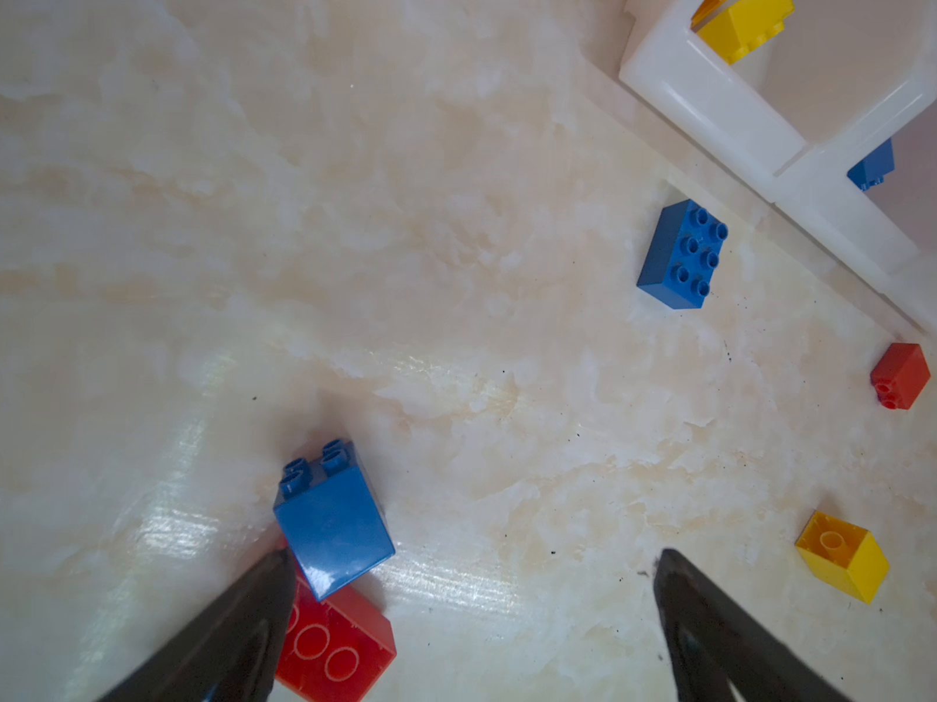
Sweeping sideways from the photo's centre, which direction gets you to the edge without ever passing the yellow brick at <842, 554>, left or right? left
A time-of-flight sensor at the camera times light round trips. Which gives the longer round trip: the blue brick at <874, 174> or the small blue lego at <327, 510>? the blue brick
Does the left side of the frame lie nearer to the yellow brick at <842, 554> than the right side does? no
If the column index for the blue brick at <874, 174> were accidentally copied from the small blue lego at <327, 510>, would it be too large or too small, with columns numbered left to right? too small
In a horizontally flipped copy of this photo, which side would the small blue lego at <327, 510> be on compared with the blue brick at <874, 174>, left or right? right
